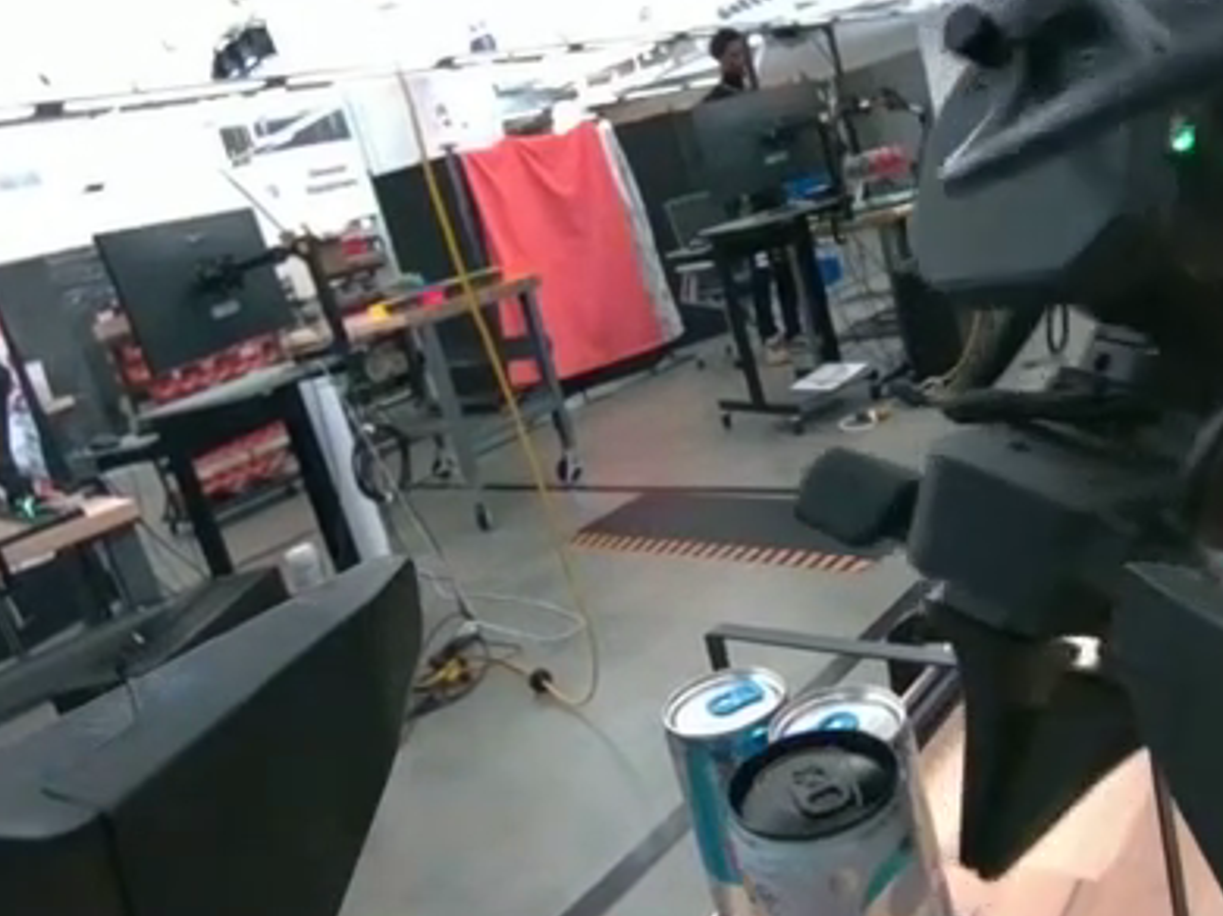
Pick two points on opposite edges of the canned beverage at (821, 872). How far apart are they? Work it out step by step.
Physical size ≈ 7.1 cm
Endpoints: (749, 893), (924, 844)
Size in pixels = √((924 − 749)² + (893 − 844)²) = 182 px
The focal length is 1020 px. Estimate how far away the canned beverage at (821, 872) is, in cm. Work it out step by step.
Distance = focal length × physical size / size in pixels = 1020 × 7.1 / 182 = 39.8 cm
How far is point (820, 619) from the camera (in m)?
2.721
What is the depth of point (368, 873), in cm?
214.7
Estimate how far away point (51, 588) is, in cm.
265.9
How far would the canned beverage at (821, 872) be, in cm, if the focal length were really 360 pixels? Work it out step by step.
Distance = focal length × physical size / size in pixels = 360 × 7.1 / 182 = 14.0 cm
